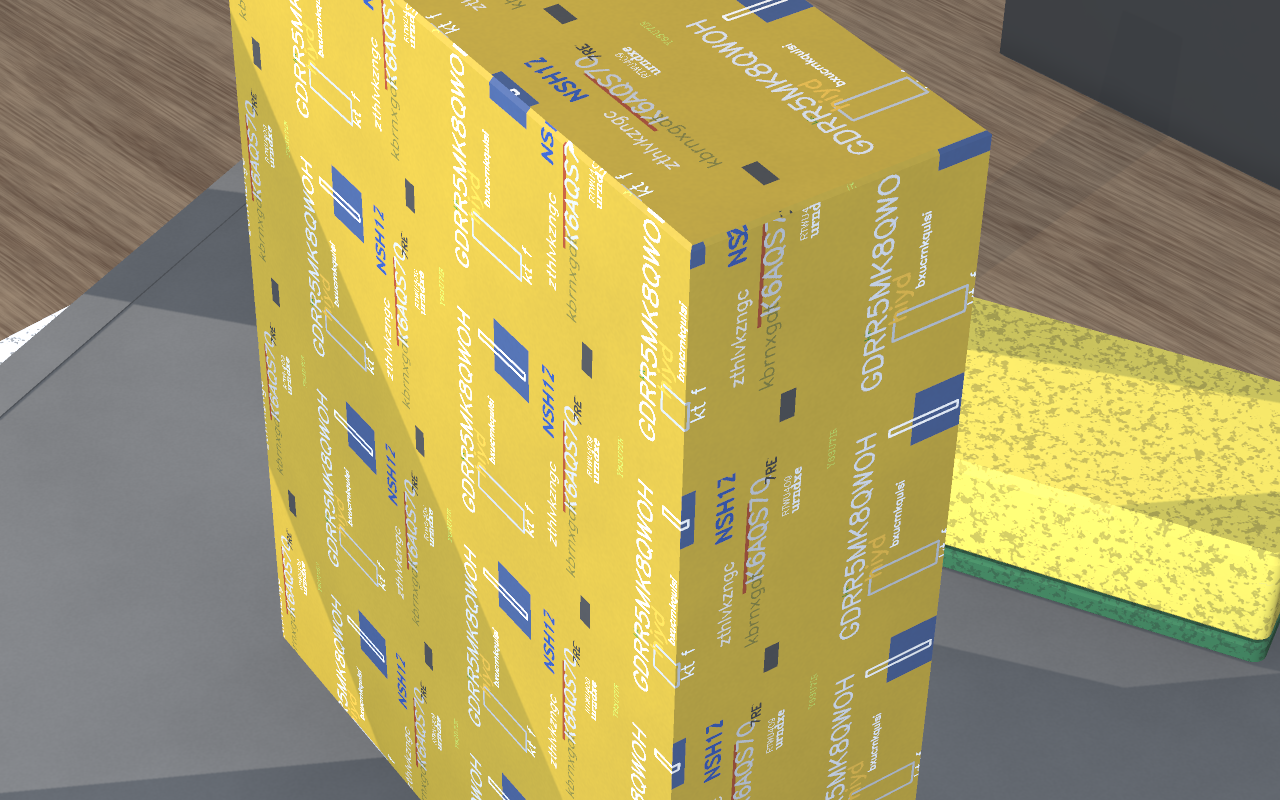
From the viewpoint of this shot, is the point at (941,73) under 70 inches away? Yes or no?
=> no
Let me know the depth of the sponge at (1119,480). Report lengths in inches.
=> Looks like 25.0 inches.
How far away does the point at (630,85) sit from the point where this was shot in inches?
=> Depth: 17.8 inches.
